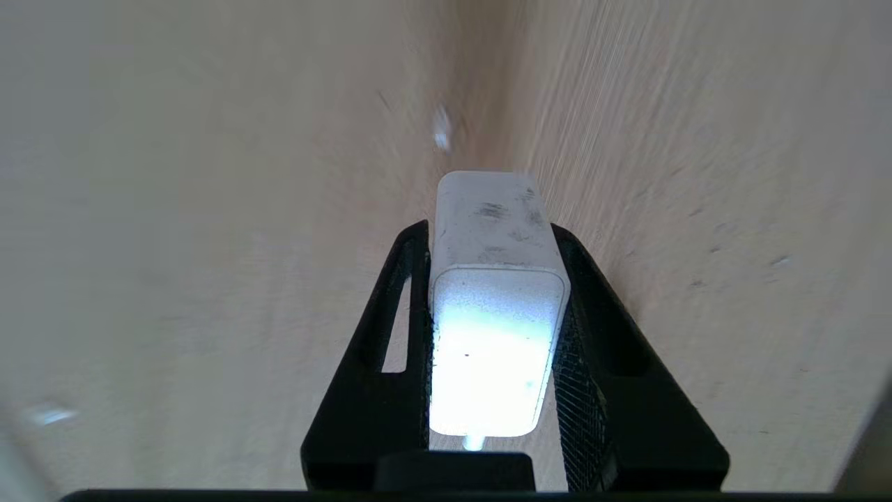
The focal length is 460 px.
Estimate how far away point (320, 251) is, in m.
0.168
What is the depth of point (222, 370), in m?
0.176
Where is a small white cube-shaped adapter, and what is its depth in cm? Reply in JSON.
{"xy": [500, 281], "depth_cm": 9.2}
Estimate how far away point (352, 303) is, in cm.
17.4
